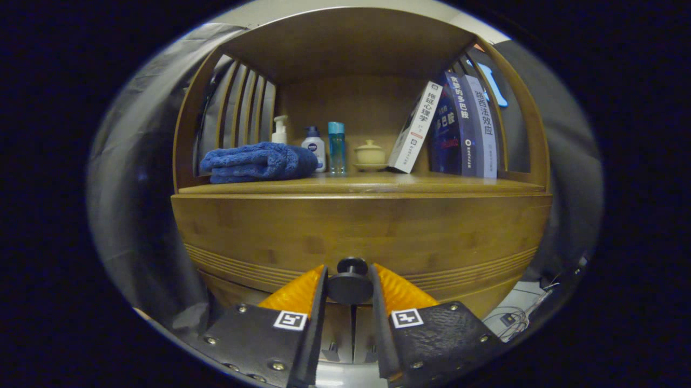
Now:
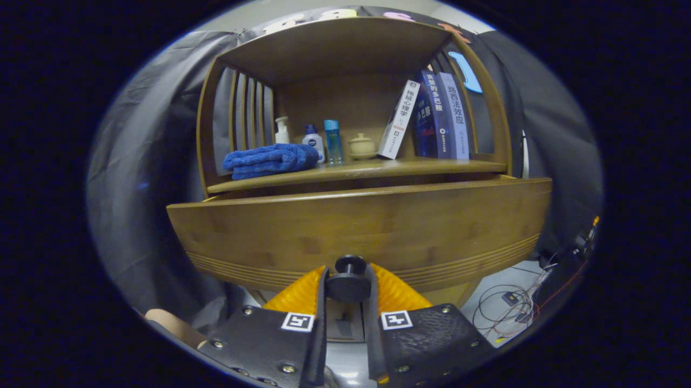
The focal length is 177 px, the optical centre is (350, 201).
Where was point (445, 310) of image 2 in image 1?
on the gripper
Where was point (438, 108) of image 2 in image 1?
[464, 114]
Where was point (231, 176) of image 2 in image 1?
[209, 178]
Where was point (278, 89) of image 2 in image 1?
[282, 86]
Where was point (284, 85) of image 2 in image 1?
[289, 83]
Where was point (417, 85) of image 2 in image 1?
[439, 88]
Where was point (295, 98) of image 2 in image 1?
[300, 97]
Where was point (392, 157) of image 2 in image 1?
[406, 171]
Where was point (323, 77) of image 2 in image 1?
[332, 76]
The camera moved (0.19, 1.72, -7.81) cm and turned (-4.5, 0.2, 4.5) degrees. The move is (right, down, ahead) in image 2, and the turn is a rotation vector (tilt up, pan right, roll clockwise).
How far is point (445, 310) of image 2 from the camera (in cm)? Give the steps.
Same point in image 1: it moves with the camera, so can't triangulate
Estimated depth ≈ 6.3 cm
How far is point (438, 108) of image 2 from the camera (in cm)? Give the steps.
Same point in image 1: (464, 114)
Lens distortion: too large to triangulate
Estimated depth ≈ 30.6 cm
